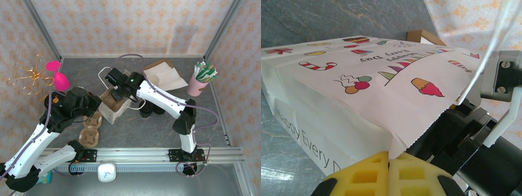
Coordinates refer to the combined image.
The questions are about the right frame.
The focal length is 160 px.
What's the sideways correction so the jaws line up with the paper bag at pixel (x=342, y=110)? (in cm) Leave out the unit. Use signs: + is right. -3.4
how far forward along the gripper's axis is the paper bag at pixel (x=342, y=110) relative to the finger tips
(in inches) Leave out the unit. 1.1
